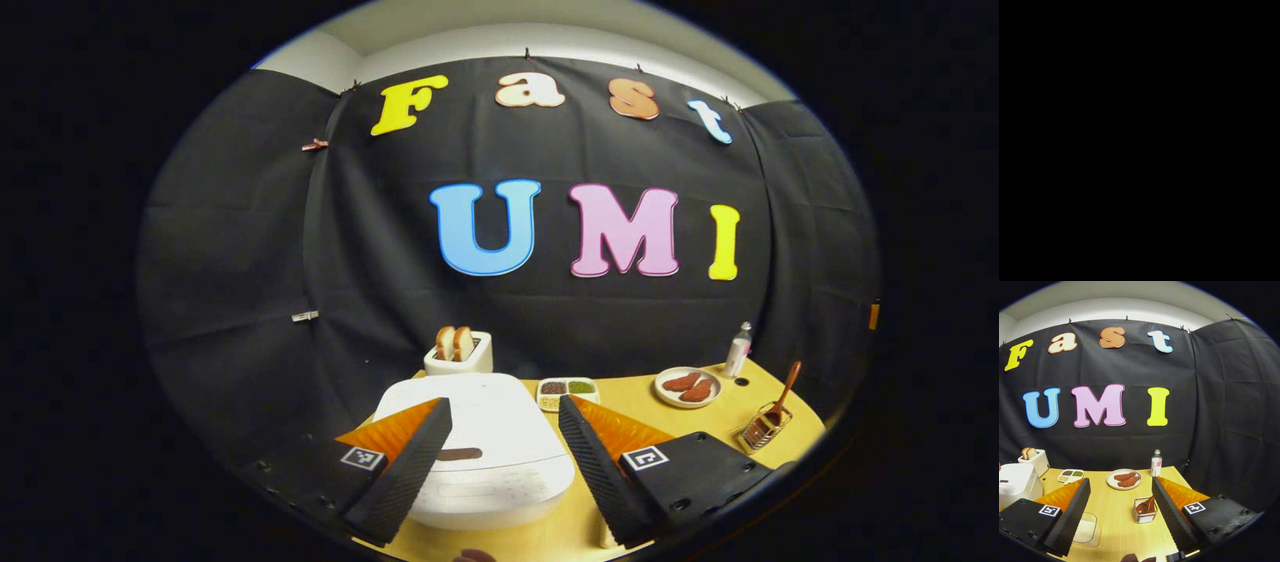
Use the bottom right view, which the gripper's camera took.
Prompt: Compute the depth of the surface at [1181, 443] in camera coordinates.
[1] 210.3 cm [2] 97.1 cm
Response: 2

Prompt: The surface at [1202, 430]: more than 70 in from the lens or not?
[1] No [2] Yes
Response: 1

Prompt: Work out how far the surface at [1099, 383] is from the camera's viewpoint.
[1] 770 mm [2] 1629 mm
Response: 1

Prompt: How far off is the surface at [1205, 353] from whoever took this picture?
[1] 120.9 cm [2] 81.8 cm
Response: 2

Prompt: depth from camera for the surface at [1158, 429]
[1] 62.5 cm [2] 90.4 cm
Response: 2

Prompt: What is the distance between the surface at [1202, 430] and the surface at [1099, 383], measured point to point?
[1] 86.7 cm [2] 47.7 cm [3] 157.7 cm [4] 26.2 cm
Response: 1

